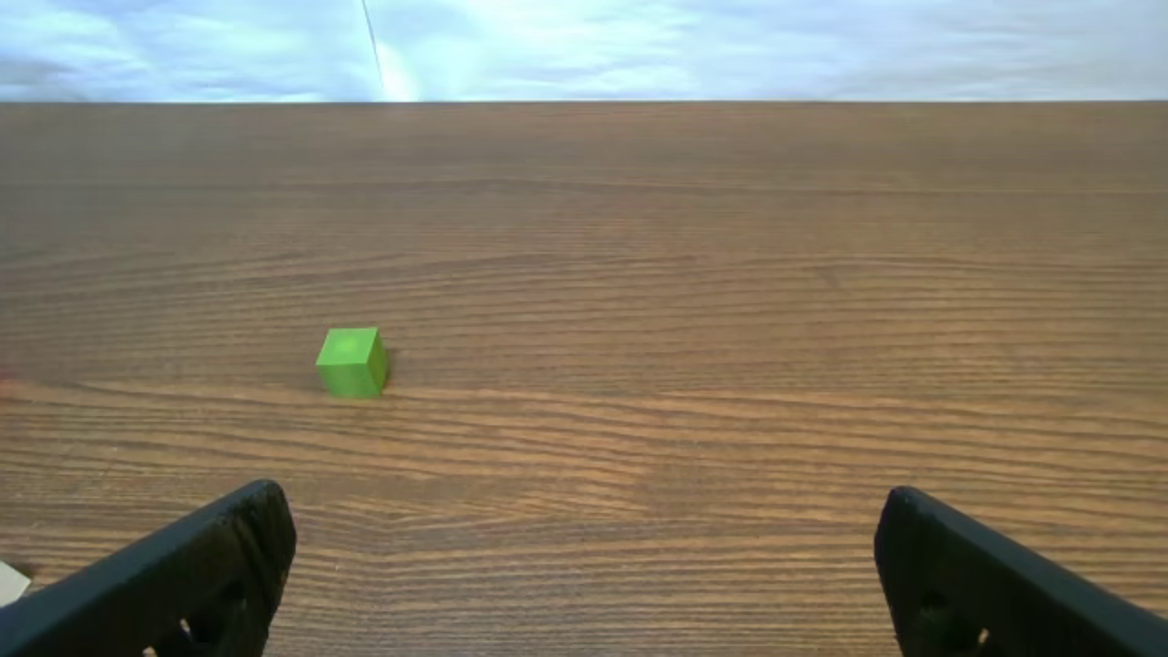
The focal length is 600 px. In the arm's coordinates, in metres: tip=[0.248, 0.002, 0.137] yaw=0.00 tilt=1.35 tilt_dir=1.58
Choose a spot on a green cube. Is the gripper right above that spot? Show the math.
Green cube: at (351, 358)
Going straight down, the gripper lands: below the image
Error right in the image ≈ -0.126 m
Error up in the image ≈ 0.168 m
Image right, in the arm's axes = (cos(yaw), sin(yaw)) = (cos(0.00), sin(0.00)) = (1.000, 0.000)
Image up, in the arm's axes = (-sin(yaw), cos(yaw)) = (0.000, 1.000)
Move = error right × image right + error up × image up = -0.126 × (1.000, 0.000) + 0.168 × (0.000, 1.000) = (-0.126, 0.168) m
Target = tip + move = (0.248, 0.002) + (-0.126, 0.168) = (0.122, 0.170) m
Length of the move = √((-0.126)² + 0.168²) = 0.210 m
Lined up (within 0.02 m)? 0.210 ≥ 0.02, so no
